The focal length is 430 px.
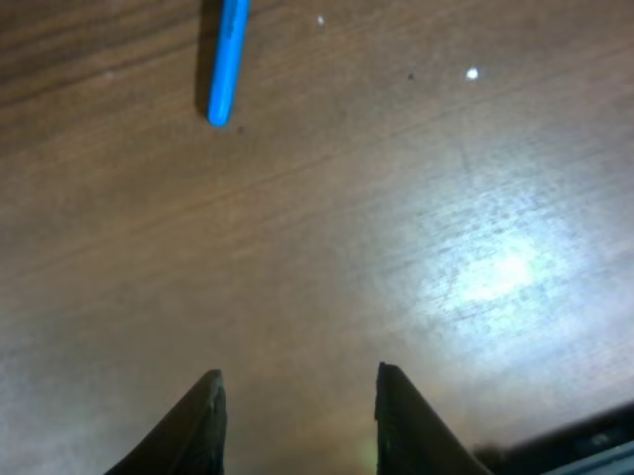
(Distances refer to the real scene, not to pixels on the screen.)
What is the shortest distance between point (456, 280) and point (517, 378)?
88 millimetres

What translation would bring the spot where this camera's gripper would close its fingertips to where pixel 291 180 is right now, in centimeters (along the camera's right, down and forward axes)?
(-0.6, -6.4, 12.5)

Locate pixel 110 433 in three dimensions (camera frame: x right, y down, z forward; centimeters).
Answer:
(-12.6, 11.9, 25.0)

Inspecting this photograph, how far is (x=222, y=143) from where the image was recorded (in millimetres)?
208

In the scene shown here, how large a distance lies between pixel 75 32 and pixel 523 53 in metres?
0.213

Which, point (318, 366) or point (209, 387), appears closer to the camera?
point (209, 387)

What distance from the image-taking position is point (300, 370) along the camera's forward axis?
0.844 ft

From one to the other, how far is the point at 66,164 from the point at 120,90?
45mm

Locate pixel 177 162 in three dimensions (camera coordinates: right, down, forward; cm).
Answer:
(-6.9, -3.7, 20.7)

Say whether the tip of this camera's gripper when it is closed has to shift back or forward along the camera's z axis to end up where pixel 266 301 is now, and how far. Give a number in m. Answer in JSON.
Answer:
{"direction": "forward", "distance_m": 0.144}

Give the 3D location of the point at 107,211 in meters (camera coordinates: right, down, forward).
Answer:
(-0.106, -0.013, 0.209)

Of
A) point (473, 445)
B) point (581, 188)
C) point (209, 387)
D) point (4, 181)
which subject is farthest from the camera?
point (473, 445)

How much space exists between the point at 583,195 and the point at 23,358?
1.071 ft

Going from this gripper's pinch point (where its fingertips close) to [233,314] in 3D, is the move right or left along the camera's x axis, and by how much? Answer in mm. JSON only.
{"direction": "left", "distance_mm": 40}

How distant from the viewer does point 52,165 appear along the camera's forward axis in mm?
197

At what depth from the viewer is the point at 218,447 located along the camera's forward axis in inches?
3.41

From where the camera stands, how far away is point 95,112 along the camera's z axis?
193 mm

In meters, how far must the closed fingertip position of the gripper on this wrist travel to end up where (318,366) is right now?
0.170

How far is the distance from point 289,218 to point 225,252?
0.128 ft

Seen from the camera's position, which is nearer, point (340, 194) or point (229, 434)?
point (340, 194)

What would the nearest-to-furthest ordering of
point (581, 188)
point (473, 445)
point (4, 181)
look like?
1. point (4, 181)
2. point (581, 188)
3. point (473, 445)

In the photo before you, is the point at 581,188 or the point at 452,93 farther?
the point at 581,188

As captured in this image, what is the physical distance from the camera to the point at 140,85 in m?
0.193

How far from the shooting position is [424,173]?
0.230 meters

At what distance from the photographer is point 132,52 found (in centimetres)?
18.8

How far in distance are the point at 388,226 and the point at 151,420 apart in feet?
0.598

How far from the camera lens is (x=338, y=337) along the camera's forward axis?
25.4 cm
